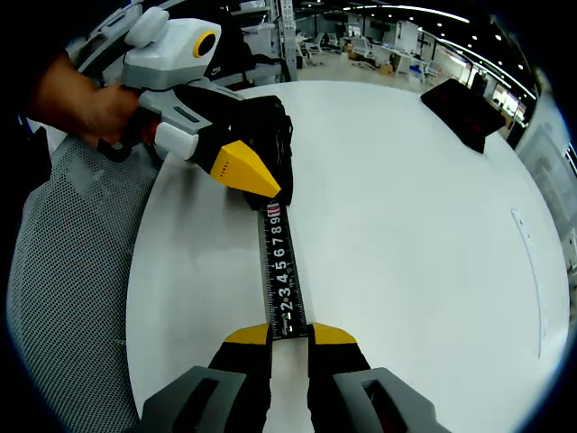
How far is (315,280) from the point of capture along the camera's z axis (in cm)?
14.7

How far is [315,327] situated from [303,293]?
4.5 cm

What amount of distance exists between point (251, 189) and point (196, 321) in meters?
0.117

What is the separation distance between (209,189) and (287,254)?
0.445ft

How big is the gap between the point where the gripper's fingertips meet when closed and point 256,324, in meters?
0.033

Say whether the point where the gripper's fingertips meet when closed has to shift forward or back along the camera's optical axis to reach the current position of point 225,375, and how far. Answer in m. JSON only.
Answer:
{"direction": "back", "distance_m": 0.074}

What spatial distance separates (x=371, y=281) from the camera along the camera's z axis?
0.466 feet

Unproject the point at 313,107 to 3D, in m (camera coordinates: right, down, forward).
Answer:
(0.039, -0.216, 0.289)

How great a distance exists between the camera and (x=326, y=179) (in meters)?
0.198

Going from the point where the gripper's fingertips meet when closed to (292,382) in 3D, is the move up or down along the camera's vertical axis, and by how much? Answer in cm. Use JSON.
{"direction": "down", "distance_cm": 5.0}

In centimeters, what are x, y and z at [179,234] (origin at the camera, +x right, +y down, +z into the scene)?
(-11.7, 0.5, 17.6)

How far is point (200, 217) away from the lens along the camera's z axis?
184 mm

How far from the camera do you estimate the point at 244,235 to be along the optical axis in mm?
170

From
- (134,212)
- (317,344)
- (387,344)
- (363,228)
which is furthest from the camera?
(134,212)

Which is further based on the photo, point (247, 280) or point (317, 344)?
point (247, 280)

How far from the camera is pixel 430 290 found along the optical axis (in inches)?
5.15

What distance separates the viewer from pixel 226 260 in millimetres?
159

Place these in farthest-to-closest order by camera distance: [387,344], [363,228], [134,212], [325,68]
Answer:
[325,68], [134,212], [363,228], [387,344]

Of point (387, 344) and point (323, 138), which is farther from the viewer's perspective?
point (323, 138)

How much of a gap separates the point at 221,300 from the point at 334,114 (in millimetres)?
312

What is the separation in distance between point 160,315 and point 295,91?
0.453 metres

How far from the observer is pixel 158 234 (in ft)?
0.584

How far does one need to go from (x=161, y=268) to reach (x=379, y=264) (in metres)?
0.205

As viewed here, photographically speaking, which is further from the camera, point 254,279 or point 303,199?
point 303,199

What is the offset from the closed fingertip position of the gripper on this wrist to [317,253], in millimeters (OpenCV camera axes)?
(18, -42, 33)

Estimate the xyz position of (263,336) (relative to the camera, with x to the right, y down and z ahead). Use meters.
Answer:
(-0.014, 0.054, 0.085)

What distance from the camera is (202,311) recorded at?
0.137 m
